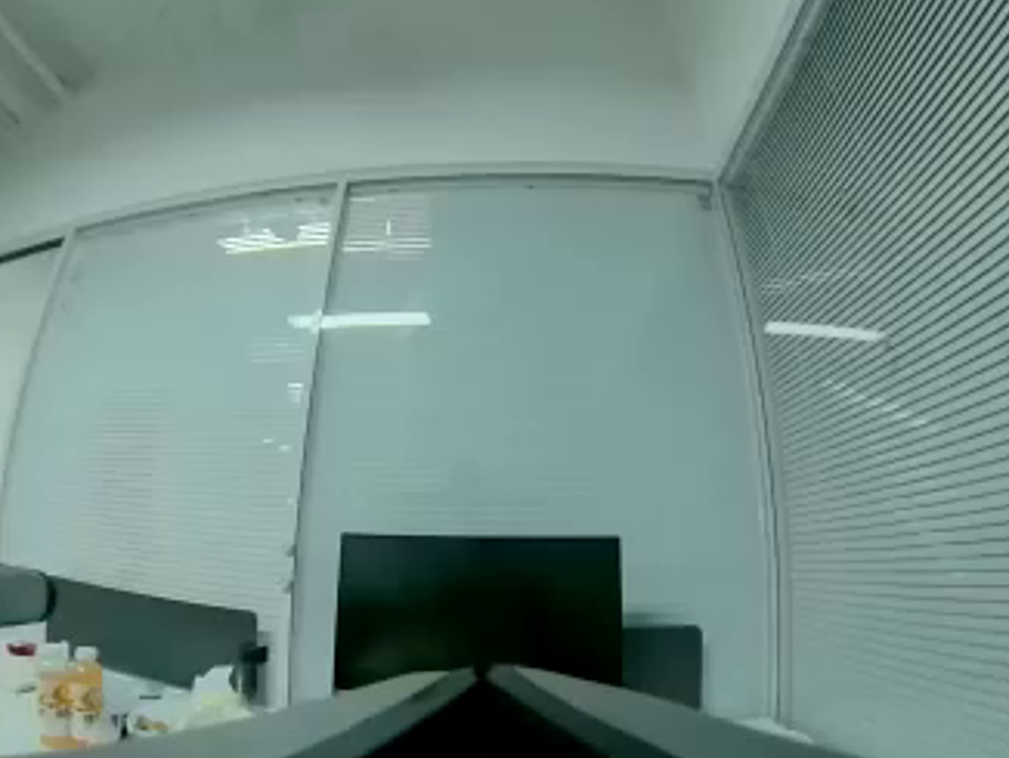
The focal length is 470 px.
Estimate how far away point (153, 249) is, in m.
1.365
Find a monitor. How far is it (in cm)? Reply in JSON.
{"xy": [481, 611], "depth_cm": 92.3}
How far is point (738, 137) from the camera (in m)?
1.079
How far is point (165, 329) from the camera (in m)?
1.286
